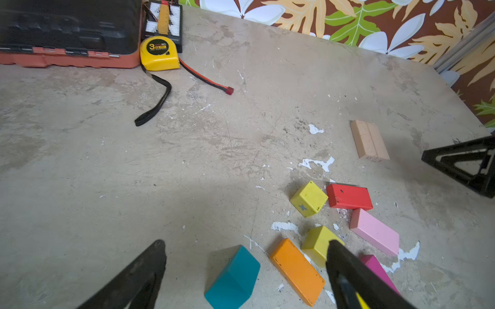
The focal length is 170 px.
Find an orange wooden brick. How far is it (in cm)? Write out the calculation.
Position in the image: (303, 277)
Endpoints: (288, 281), (309, 263)
Span in pixels = √((309 - 288)² + (281 - 263)²) = 28 px
Physical span ≈ 3.0 cm
Distance = focal length · physical span / span in pixels = 170 · 3.0 / 28 = 18.2 cm
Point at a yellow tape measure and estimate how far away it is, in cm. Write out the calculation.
Position in the image: (158, 49)
Endpoints: (140, 55), (176, 50)
Span in pixels = √((176 - 140)² + (55 - 50)²) = 36 px
Physical span ≈ 5.7 cm
Distance = focal length · physical span / span in pixels = 170 · 5.7 / 36 = 26.9 cm
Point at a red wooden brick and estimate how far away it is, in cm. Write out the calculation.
Position in the image: (346, 196)
Endpoints: (348, 208), (350, 185)
Span in pixels = √((350 - 348)² + (208 - 185)²) = 23 px
Physical span ≈ 3.2 cm
Distance = focal length · physical span / span in pixels = 170 · 3.2 / 23 = 23.7 cm
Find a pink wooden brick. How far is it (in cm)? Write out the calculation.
Position in the image: (366, 225)
Endpoints: (368, 242), (382, 222)
Span in pixels = √((382 - 368)² + (242 - 222)²) = 24 px
Physical span ≈ 3.2 cm
Distance = focal length · physical span / span in pixels = 170 · 3.2 / 24 = 22.7 cm
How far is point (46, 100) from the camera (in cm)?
23.0
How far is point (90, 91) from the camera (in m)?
0.251
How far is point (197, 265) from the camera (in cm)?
18.3
